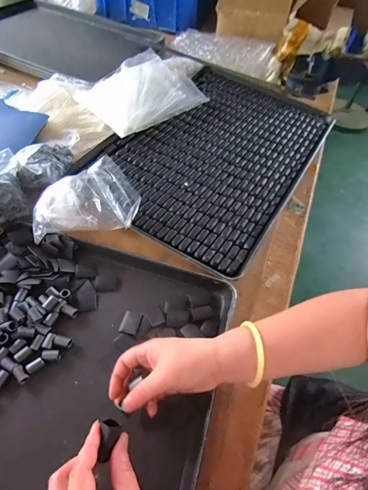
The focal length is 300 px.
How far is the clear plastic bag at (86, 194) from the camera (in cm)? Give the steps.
Edge pixels: (32, 216), (141, 197)
Real size ≈ 18.4 cm
Apparent size = √((141 - 32)² + (216 - 197)²) = 111 px
Distance from the camera = focal length · real size / apparent size = 300 · 18.4 / 111 = 49.7 cm
